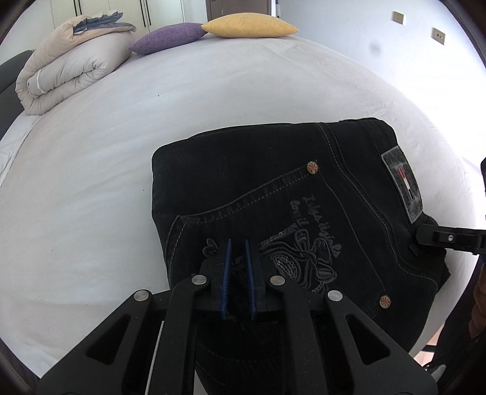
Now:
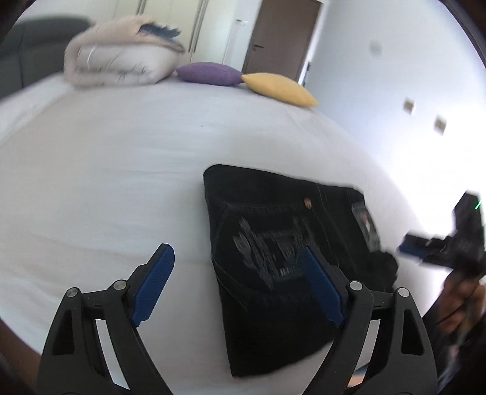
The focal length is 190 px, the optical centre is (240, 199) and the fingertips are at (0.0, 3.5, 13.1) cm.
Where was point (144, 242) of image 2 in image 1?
[106, 286]
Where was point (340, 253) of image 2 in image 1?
[374, 243]
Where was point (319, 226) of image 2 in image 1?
[336, 203]
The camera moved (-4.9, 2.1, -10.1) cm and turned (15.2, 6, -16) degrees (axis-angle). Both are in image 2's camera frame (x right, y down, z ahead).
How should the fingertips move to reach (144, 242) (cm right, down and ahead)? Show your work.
In image 1: (106, 286)
Lens distortion: too large to triangulate
Depth by eye ~ 20.0 cm
Right of the camera ~ -11.4 cm
Down from the camera ~ 5.1 cm
Offset = (right, down, depth) - fingertips = (-11.4, 5.1, 20.0) - (0.0, 3.5, 13.1) = (-11.4, 1.6, 6.9) cm
Is that point where the fingertips would close? no
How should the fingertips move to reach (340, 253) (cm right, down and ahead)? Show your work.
In image 1: (374, 243)
Lens distortion: large, but it mostly cancels out here
Without the rotation = (374, 243) rotated by (-15.2, -6, 16) degrees = (336, 332)
Shift in y = 332 - 253 = 79 px
Pixels from centre = 332 - 199 = 133 px
Depth = (focal length * move down - pixels from centre * move ahead) / shift = (190 * 2.1 - 133 * (-10.1)) / 79 = (399 - (-1343.3)) / 79 = 1742.3 / 79 = 22.1 cm
Right of the camera ~ 13.3 cm
Down from the camera ~ 7.2 cm
Offset = (right, down, depth) - fingertips = (13.3, 7.2, 22.1) - (0.0, 3.5, 13.1) = (13.3, 3.7, 9.0) cm
Is that point where the fingertips would close? no
